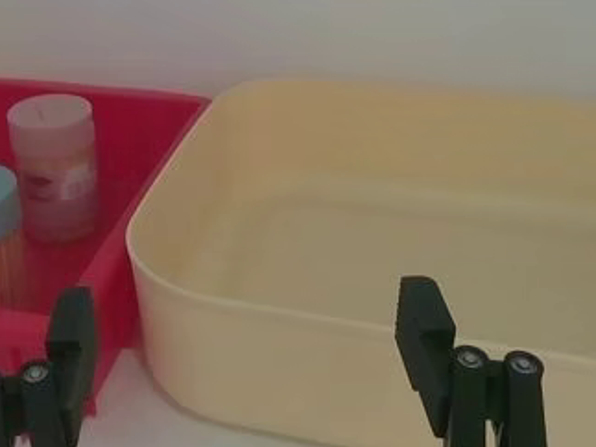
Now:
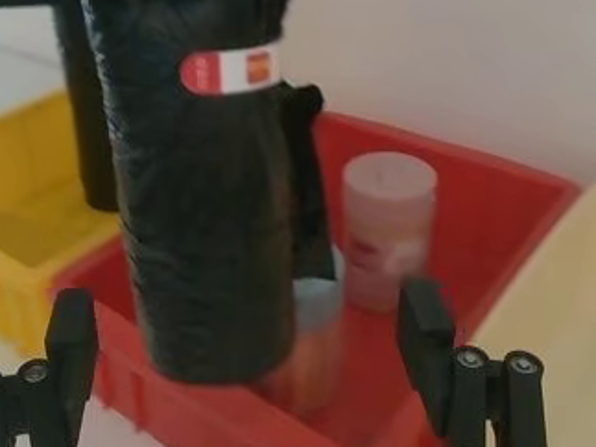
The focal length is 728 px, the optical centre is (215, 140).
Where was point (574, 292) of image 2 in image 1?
[223, 187]
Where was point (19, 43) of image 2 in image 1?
out of view
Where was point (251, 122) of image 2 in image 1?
moved
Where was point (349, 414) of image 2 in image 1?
hidden
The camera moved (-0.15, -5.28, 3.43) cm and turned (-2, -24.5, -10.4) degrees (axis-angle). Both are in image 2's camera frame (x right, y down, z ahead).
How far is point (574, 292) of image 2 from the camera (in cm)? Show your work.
In image 1: (223, 187)
Lens distortion: small
Corrected for the turn = (223, 187) rotated by (2, 24.5, 10.4) degrees = (547, 196)
Disparity in y = 196 - 292 = -96 px
Pixels from centre = 196 - 140 = 56 px
Depth = (focal length * move down - pixels from centre * move ahead) / disparity = (728 * (-5.28) - 56 * 3.43) / (-96) = (-3843.84 - 192.08) / (-96) = -4035.92 / (-96) = 42.0 cm
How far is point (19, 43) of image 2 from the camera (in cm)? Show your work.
In image 1: out of view, so can't triangulate
Depth by eye: about 77.4 cm
